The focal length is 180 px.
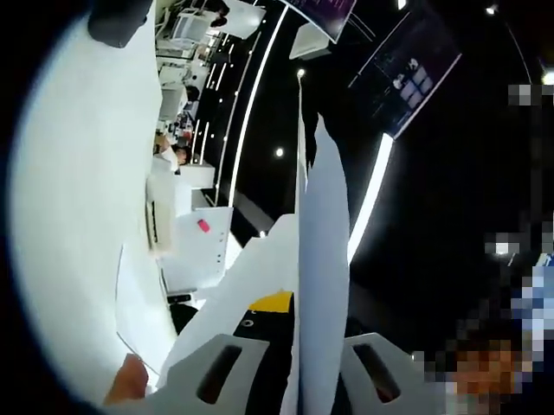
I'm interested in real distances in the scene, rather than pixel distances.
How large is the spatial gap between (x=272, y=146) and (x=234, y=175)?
1489 millimetres

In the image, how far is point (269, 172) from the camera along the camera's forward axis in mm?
3529

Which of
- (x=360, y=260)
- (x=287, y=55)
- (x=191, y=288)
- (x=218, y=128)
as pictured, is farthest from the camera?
(x=218, y=128)

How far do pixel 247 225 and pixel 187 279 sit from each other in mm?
2869

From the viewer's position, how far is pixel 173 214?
2.401ft

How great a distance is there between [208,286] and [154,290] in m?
1.17

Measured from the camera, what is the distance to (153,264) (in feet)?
2.27

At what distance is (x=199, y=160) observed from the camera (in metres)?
6.28

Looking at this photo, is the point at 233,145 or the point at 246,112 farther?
the point at 233,145

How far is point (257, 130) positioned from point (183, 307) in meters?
3.65

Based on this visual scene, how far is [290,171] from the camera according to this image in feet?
10.24

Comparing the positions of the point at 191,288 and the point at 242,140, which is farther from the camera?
the point at 242,140

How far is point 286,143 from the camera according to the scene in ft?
10.30

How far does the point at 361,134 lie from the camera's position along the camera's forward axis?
2.17 metres

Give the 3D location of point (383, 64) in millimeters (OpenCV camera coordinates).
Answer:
(287, -454, 385)

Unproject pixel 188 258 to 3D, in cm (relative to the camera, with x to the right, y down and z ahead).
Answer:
(-85.1, 40.4, 127.2)

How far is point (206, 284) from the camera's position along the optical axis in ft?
5.01
